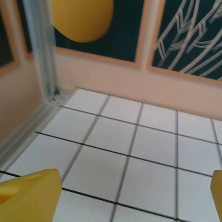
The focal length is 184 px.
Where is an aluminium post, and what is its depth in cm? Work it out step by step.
Pixel: (42, 51)
Edges: (33, 51), (54, 47)
Size in pixels = √((54 - 33)² + (51 - 47)²) = 21 px
True size ≈ 5.3 cm
Distance from the camera = focal length · true size / size in pixels = 184 · 5.3 / 21 = 46.4 cm
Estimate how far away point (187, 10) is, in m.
0.384
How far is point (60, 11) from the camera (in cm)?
43.1
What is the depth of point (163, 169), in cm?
36.0
